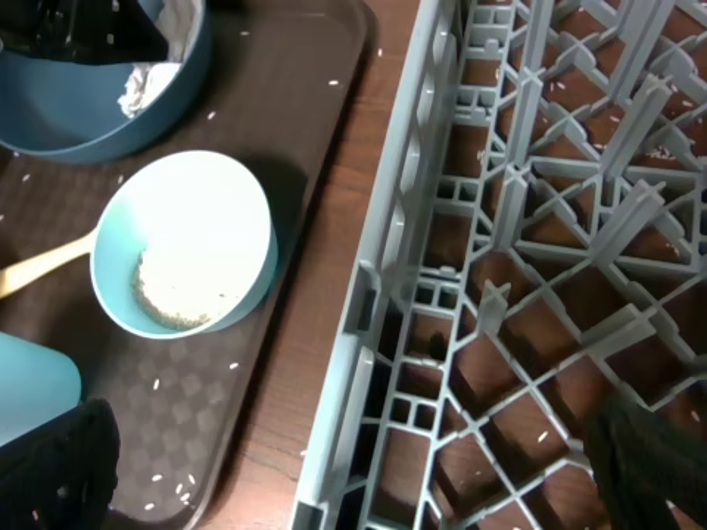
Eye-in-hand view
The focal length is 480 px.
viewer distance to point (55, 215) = 37.2 centimeters.
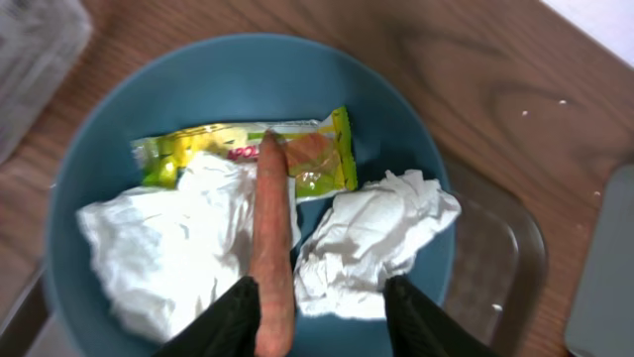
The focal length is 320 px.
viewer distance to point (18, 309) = 17.3 centimeters.
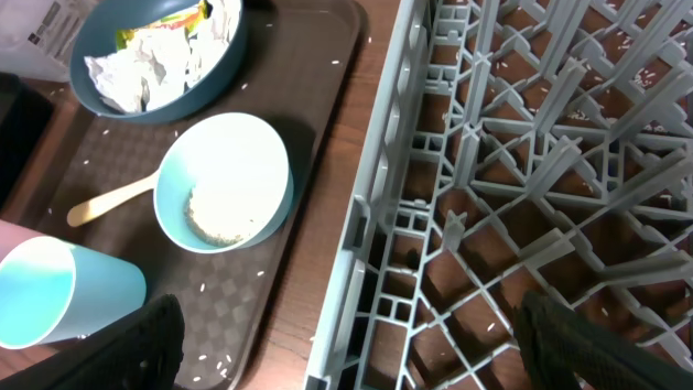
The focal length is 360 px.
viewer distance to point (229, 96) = 37.2 centimeters.
